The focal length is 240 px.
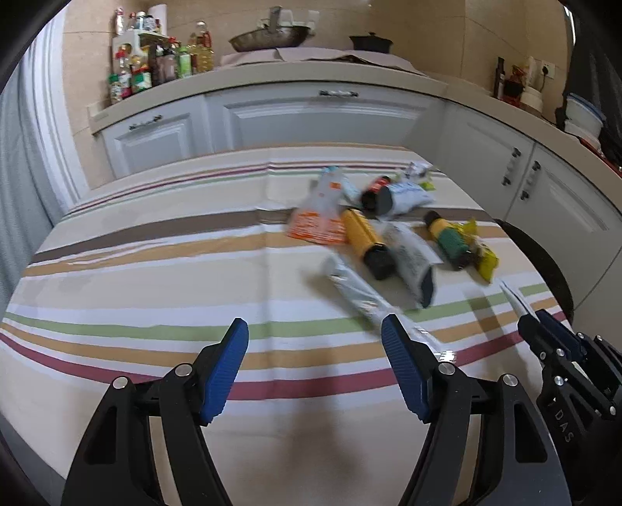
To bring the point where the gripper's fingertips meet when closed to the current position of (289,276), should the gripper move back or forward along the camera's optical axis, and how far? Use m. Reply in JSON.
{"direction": "forward", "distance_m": 0.055}

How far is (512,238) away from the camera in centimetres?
37.7

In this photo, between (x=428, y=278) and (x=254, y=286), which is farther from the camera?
(x=254, y=286)

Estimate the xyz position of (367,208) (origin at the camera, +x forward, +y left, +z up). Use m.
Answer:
(0.253, -0.058, 0.058)

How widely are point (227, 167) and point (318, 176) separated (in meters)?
0.152

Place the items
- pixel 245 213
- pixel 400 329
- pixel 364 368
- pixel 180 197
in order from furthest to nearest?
pixel 180 197 → pixel 245 213 → pixel 364 368 → pixel 400 329

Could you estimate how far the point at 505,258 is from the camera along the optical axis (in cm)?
20.3

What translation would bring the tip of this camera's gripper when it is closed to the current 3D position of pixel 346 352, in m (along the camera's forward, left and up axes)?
(0.011, -0.020, -0.023)

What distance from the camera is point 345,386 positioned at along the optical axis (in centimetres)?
12.6

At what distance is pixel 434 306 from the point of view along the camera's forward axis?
16.5 centimetres

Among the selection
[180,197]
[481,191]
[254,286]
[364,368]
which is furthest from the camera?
[481,191]

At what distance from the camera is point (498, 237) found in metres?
0.229

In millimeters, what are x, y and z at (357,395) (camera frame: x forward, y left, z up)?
(122, -25, -78)

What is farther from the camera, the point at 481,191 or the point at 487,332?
the point at 481,191

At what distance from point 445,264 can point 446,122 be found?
0.784 m

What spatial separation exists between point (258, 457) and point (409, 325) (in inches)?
4.96

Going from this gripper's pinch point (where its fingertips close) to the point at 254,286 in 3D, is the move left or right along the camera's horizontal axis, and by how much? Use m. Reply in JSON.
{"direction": "left", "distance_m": 0.046}

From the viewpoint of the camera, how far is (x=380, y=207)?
229mm

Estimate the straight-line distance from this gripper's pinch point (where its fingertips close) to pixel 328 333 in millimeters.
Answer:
27

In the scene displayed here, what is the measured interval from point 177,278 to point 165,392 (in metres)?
0.144

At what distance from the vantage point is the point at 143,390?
0.201 ft

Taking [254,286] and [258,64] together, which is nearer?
[254,286]

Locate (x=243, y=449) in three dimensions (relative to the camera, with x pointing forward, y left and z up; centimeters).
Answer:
(9.6, 3.9, -10.3)

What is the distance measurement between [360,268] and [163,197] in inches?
11.34

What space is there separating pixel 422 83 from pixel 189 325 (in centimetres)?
87.6

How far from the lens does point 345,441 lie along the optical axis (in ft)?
0.333

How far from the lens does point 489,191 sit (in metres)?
0.570
